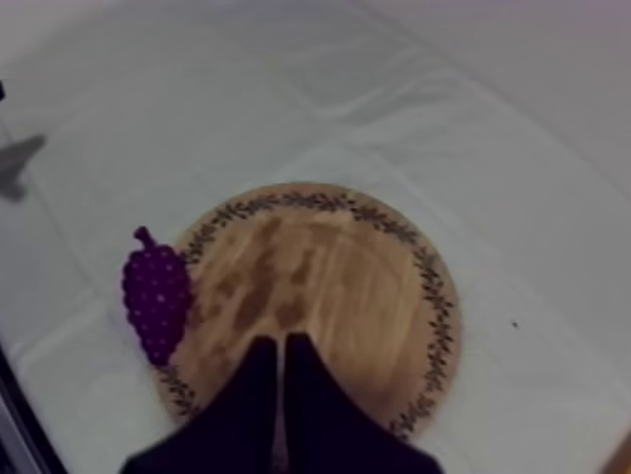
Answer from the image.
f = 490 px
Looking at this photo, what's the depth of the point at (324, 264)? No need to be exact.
49 cm
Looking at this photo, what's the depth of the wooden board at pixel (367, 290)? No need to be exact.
48 cm
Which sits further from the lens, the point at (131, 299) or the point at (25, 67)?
the point at (25, 67)
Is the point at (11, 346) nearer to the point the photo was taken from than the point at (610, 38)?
yes
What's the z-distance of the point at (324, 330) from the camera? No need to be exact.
46 cm
